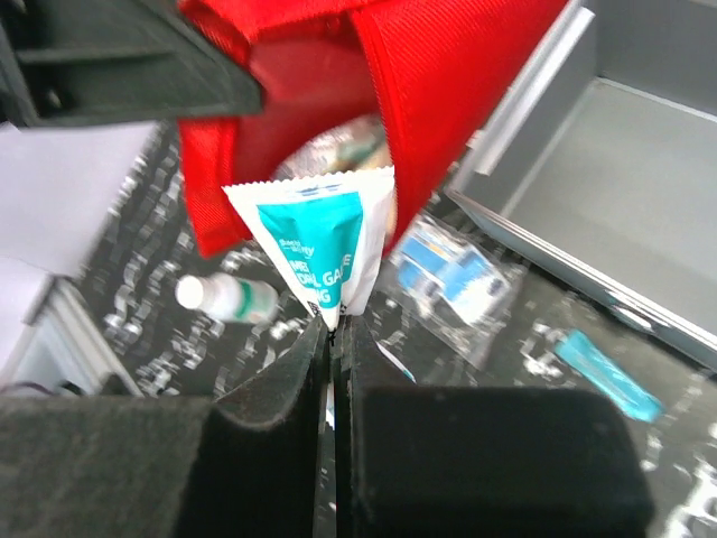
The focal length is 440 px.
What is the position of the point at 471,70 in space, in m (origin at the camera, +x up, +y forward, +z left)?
(0.071, 0.154, -0.039)

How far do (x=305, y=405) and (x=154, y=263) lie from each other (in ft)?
1.847

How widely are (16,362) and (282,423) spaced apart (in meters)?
0.856

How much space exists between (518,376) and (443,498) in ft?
1.147

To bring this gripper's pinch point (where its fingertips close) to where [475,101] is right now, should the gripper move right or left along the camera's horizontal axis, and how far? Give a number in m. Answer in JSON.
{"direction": "right", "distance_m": 0.052}

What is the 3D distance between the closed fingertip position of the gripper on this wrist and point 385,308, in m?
0.266

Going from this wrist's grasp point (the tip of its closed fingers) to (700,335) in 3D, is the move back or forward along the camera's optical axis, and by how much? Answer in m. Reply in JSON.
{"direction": "forward", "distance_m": 0.055}

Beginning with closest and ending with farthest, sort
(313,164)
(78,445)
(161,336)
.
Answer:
(78,445) < (313,164) < (161,336)

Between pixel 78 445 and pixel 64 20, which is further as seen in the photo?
pixel 64 20

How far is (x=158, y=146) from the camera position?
0.606 m

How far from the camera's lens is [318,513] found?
1.355 ft

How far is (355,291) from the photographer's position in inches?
5.07

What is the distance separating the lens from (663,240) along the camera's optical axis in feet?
1.031

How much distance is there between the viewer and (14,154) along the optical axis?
54.3 cm

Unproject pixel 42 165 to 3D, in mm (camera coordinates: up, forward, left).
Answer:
(141, 572, 417)

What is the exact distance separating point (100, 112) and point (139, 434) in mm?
173

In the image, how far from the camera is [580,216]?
343 millimetres

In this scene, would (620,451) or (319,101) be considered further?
(319,101)

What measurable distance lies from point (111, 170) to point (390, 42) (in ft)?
2.075

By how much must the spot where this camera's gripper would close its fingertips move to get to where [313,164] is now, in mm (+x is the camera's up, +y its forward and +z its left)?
(71, 70, 15)

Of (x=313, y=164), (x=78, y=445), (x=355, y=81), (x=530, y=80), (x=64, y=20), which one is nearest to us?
(x=78, y=445)

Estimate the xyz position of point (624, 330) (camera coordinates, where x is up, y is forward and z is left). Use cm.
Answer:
(-4.2, 32.1, -19.5)

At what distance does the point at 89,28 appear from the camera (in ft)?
0.502

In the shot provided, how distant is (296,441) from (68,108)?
16.7cm

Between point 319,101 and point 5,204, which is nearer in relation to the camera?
point 319,101

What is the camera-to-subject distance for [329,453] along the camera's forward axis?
0.417 meters

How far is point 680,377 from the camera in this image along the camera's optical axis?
30.1 centimetres
